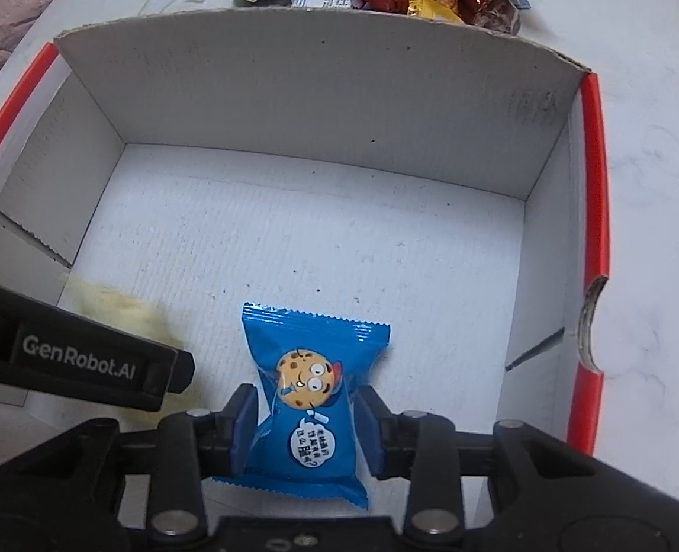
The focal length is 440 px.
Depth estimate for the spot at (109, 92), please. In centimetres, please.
approx. 23.0 cm

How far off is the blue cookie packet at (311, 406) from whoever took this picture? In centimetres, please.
approx. 15.3 cm

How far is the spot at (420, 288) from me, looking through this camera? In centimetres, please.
approx. 23.0 cm

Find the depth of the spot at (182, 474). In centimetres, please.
approx. 6.7 cm

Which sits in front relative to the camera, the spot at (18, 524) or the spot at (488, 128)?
the spot at (18, 524)

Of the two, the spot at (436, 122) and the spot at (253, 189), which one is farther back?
the spot at (253, 189)

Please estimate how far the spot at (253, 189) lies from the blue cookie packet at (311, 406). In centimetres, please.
approx. 15.1 cm

